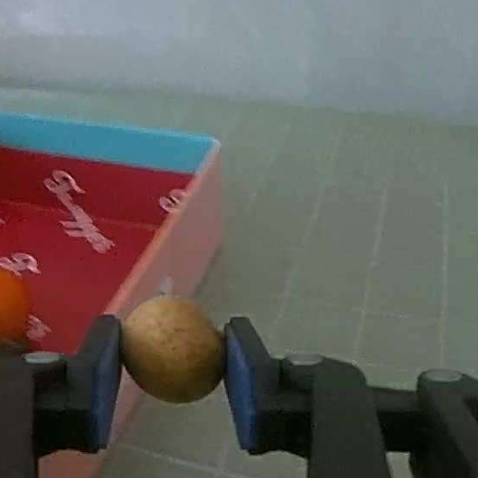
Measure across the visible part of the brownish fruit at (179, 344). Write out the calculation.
True size ≈ 1.9 cm
Edges: (134, 379), (210, 322)
Size in the image = sqrt((210 - 134)^2 + (379 - 322)^2) = 95 px
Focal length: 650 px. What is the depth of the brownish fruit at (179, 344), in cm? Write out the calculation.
Distance from the camera = focal length * true size / size in the image = 650 * 1.9 / 95 = 13.0 cm
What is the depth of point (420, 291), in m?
0.292
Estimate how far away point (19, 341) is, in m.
0.247
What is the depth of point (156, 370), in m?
0.123
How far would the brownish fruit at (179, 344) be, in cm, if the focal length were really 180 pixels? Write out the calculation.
Distance from the camera = focal length * true size / size in the image = 180 * 1.9 / 95 = 3.6 cm
